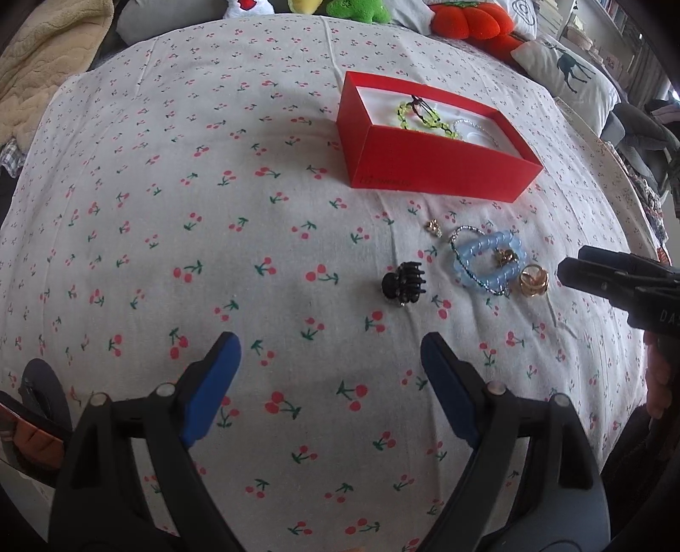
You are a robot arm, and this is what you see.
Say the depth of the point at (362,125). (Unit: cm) 15 cm.
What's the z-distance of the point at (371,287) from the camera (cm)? 15 cm.
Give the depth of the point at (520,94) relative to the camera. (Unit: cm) 35 cm.
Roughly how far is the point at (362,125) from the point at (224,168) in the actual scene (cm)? 10 cm.
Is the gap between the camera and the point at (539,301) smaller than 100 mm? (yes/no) No.
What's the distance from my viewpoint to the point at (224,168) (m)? 0.17 m.
